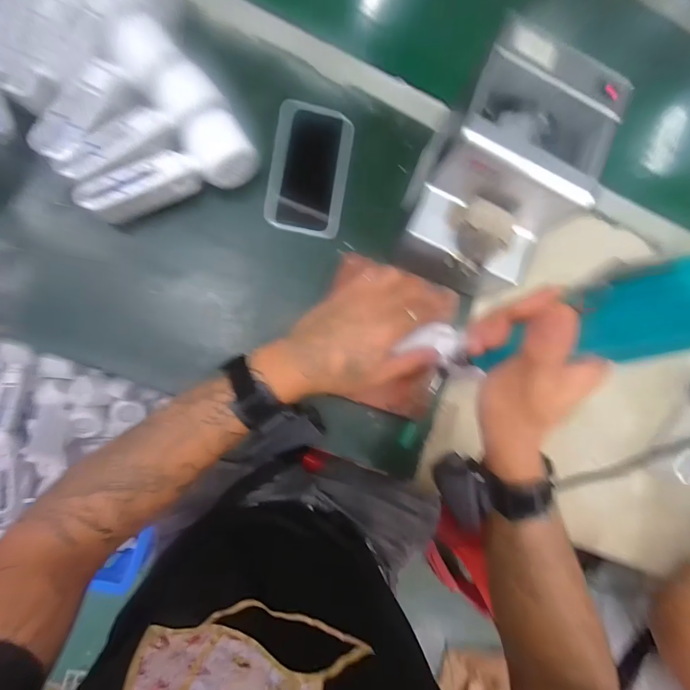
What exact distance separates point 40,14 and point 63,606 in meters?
0.496

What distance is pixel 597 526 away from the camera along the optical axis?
1.490 ft

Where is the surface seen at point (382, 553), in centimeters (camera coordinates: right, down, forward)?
(5.6, 30.9, 50.4)

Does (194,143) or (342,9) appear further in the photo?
(342,9)

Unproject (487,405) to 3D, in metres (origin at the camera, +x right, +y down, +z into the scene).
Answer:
(0.105, 0.044, 0.250)

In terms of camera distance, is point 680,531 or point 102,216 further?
point 680,531

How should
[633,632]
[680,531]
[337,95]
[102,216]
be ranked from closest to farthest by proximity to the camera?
[102,216]
[337,95]
[680,531]
[633,632]

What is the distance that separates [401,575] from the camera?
117.0 cm

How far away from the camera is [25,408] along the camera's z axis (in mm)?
577

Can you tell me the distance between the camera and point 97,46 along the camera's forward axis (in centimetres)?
31.8

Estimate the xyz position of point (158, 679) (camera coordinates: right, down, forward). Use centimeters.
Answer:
(-11.8, 21.1, 21.5)

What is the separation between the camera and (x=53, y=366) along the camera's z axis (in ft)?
1.844

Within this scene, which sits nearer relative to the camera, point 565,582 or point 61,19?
point 565,582

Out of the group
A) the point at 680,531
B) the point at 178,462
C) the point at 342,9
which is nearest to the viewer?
the point at 178,462

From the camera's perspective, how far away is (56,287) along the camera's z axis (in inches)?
13.48

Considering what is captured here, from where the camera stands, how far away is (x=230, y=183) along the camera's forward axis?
36.3 cm

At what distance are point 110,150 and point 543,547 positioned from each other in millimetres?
524

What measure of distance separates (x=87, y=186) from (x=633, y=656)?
0.856m

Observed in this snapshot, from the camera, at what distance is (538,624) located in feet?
0.929

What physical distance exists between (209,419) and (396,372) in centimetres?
16.7

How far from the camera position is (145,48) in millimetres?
335

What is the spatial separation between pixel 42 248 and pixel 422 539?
0.623 metres

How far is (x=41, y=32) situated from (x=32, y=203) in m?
0.151
